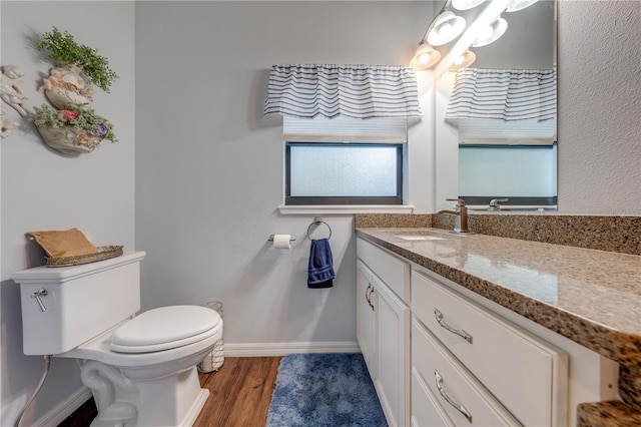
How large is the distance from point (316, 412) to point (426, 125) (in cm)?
178

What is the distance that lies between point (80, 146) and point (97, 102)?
1.23 ft

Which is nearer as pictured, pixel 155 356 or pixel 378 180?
pixel 155 356

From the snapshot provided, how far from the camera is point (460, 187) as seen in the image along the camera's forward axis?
148 centimetres

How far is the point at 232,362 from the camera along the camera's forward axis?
4.95 feet

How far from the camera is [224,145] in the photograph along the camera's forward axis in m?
1.58

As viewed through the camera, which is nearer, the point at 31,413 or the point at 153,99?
the point at 31,413

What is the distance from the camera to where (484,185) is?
136 centimetres

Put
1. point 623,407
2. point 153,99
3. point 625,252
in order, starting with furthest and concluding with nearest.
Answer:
point 153,99, point 625,252, point 623,407

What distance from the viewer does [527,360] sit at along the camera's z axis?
1.20 feet

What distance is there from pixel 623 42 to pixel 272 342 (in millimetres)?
2006

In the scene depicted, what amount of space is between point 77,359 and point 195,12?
2.07 metres

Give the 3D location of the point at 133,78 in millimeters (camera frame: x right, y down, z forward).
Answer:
(-1221, -881, 1553)

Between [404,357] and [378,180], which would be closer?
[404,357]

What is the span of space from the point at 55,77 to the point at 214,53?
33.0 inches

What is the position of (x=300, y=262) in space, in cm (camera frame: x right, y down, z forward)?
(-13, 33, 160)

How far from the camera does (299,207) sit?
5.14 feet

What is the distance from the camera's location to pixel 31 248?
100 centimetres

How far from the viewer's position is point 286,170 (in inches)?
67.1

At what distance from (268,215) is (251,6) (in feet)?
4.54

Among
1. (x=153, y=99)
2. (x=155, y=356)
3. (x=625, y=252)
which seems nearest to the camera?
(x=625, y=252)

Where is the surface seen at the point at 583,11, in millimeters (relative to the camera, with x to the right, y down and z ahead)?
(867, -665, 783)

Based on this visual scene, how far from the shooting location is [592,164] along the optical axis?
0.77 m
